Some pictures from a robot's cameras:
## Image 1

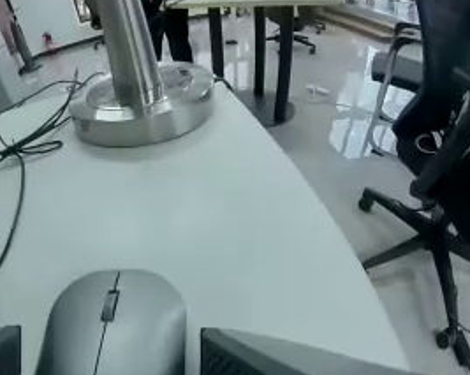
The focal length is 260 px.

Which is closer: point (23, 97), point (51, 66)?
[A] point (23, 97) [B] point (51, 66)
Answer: A
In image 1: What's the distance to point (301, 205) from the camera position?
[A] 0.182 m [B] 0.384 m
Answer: A
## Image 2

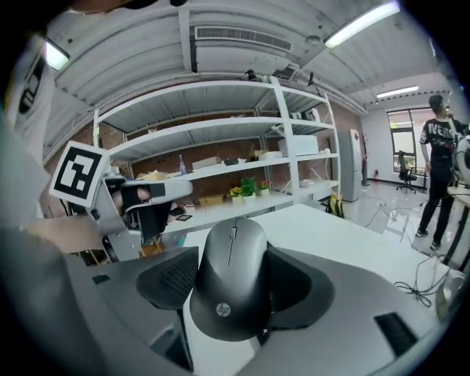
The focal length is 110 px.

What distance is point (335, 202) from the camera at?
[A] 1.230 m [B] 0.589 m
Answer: A
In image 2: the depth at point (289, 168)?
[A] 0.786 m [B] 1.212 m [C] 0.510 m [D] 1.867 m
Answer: D
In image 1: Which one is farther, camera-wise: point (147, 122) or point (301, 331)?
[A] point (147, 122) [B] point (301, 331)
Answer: A
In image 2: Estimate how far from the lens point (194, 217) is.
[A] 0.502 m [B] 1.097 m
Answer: B
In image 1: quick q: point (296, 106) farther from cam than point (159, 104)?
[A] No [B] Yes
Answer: B
